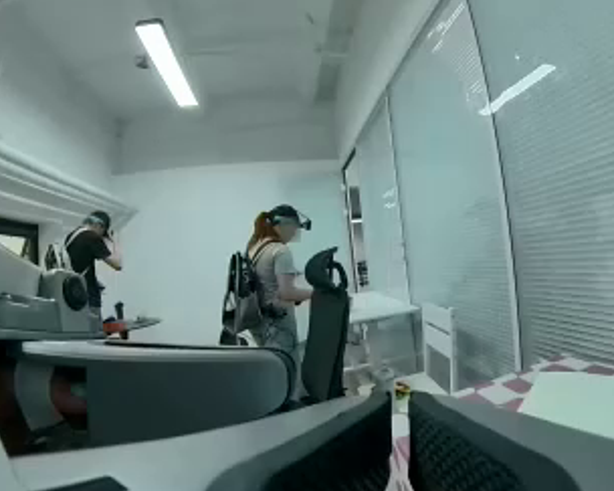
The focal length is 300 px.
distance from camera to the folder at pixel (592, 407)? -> 0.33 m, roughly.
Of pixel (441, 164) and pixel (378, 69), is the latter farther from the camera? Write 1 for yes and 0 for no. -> 1
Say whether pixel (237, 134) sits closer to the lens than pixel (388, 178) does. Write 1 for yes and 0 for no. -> 0
